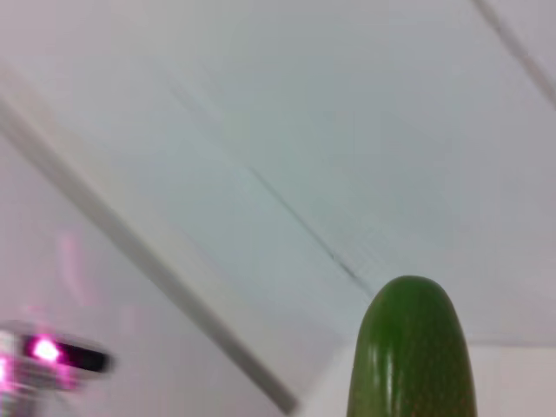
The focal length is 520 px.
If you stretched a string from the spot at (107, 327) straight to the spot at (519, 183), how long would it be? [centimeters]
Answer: 105.9
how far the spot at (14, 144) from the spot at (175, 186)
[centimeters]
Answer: 55.2
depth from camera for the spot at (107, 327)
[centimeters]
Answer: 122.1
